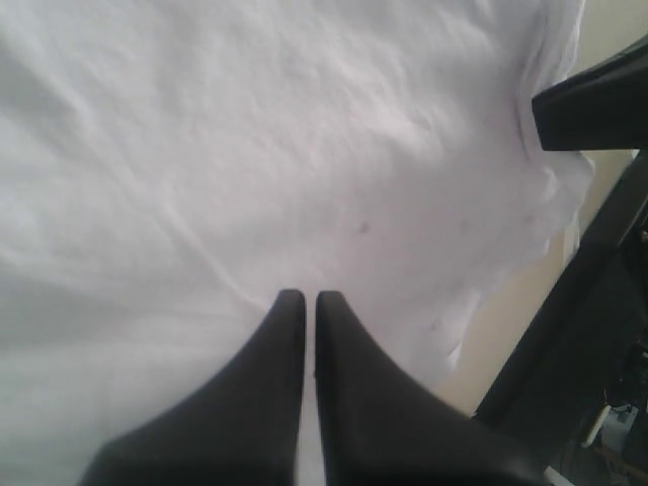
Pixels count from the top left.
Of pixel (67, 79) and pixel (282, 332), the shallower in depth is pixel (282, 332).
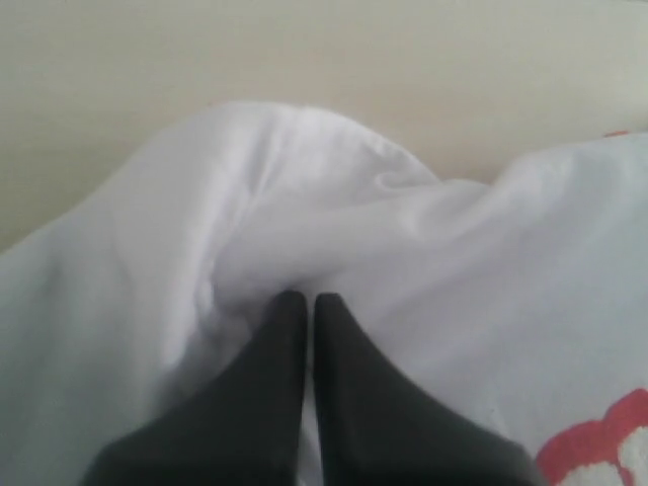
Of pixel (605, 19) and pixel (603, 440), the shallower in depth is pixel (603, 440).
